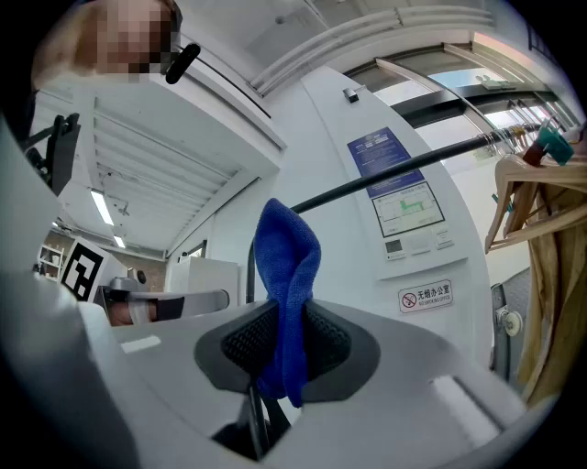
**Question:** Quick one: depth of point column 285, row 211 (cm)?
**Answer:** 11.0 centimetres.

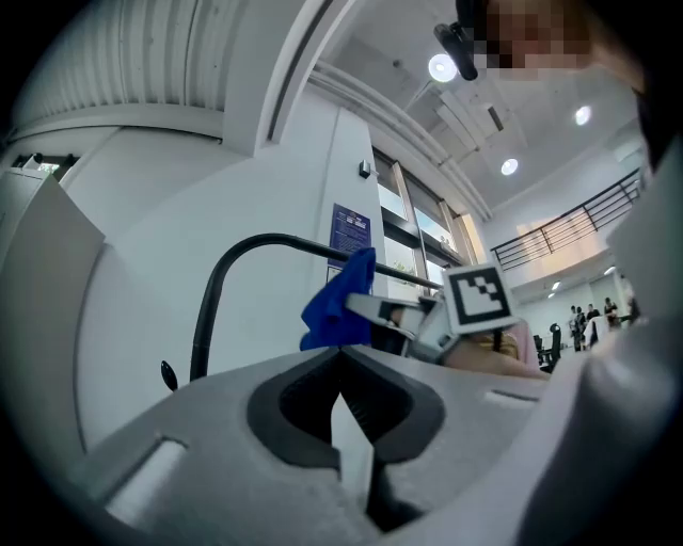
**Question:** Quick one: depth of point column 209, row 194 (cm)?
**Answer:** 64.9 centimetres.

